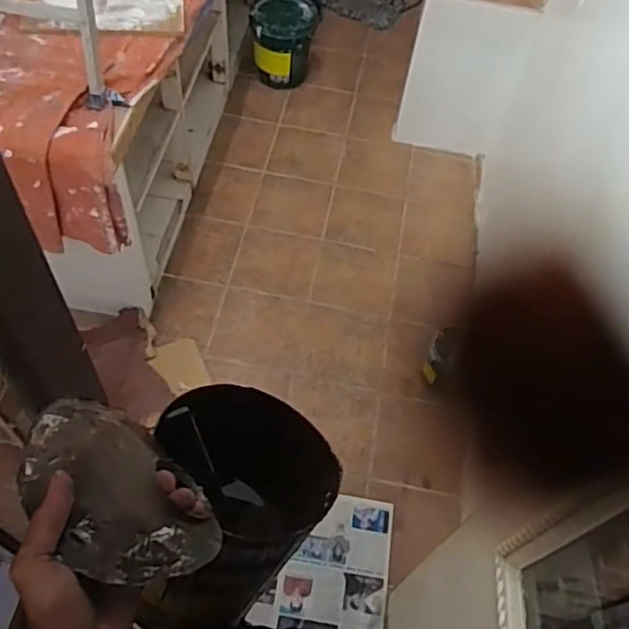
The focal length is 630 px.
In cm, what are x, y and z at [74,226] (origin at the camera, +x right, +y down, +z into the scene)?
(-68.0, -25.1, 179.4)

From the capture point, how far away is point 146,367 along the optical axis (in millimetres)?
2285

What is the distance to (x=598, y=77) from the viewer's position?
1.69m

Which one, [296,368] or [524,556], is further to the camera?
[296,368]

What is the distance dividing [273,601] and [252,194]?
1.72 meters

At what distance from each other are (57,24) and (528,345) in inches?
71.10

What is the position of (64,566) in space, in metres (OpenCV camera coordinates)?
(-0.149, 0.151, 0.379)

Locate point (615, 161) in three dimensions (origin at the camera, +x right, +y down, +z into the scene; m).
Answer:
(0.799, -0.406, 1.681)

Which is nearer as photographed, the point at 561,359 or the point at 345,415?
the point at 561,359

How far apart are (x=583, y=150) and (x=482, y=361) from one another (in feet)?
2.55

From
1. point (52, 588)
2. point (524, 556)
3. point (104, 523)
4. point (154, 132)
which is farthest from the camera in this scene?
point (154, 132)

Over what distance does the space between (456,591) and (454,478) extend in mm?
549

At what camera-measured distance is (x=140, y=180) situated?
2.20 meters

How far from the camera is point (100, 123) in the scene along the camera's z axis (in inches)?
69.30

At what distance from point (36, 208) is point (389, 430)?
136.2cm

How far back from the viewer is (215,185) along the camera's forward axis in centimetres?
283.9

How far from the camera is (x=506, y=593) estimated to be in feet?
3.11

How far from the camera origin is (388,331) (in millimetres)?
2545

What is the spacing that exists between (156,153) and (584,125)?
1.39 meters

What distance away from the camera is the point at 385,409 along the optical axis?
7.529 feet

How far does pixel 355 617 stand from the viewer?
6.187ft

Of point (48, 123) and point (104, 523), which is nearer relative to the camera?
point (104, 523)

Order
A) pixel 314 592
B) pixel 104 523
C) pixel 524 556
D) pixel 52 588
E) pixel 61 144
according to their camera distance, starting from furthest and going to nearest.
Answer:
1. pixel 314 592
2. pixel 61 144
3. pixel 524 556
4. pixel 104 523
5. pixel 52 588
